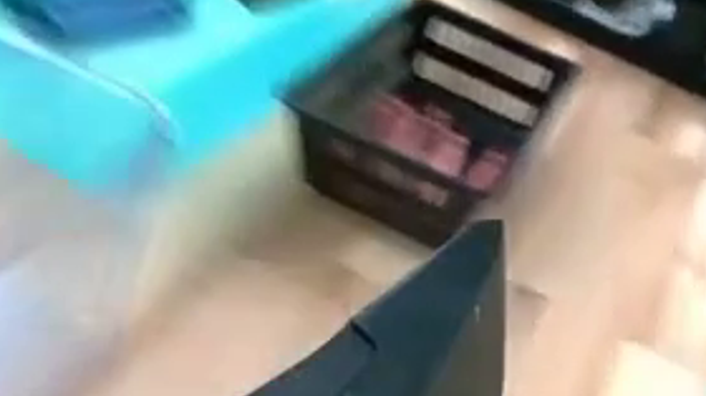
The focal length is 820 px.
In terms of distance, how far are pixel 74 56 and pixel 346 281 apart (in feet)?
0.657

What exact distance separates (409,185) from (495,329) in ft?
0.953

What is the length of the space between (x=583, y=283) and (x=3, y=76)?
27.5cm

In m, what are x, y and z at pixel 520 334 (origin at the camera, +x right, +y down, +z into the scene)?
(0.076, 0.062, 0.371)

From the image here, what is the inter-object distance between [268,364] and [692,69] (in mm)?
400

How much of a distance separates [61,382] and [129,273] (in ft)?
0.179

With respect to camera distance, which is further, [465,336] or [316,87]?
[316,87]

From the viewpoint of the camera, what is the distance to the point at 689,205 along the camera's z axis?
0.470 metres

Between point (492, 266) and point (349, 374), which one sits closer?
point (349, 374)

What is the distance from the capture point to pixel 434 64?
496 mm

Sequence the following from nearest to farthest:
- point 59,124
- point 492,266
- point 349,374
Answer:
point 349,374 → point 492,266 → point 59,124

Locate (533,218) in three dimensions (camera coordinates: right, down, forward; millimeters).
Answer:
(97, 11, 435)

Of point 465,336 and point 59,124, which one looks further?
point 59,124

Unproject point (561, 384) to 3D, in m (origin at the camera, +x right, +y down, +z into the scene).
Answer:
(0.090, 0.081, 0.354)

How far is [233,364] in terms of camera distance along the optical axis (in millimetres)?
337

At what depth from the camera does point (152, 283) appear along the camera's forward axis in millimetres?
361

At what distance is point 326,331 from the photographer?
35.6 centimetres

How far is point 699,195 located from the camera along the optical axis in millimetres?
479

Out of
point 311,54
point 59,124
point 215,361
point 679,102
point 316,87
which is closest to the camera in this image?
point 215,361

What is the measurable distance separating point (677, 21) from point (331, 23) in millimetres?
285

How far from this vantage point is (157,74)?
0.469 meters

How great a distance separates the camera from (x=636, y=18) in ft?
1.964

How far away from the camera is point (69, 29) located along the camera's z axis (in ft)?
1.545
